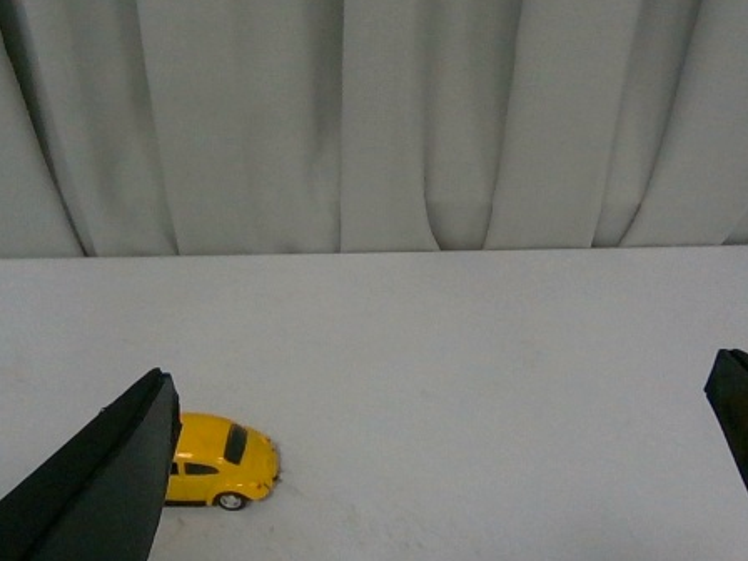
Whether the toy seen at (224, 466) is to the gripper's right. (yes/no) no
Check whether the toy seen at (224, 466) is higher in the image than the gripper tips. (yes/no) no
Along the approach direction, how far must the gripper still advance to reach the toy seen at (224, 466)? 175 mm
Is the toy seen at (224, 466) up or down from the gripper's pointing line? down
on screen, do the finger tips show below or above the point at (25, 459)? above
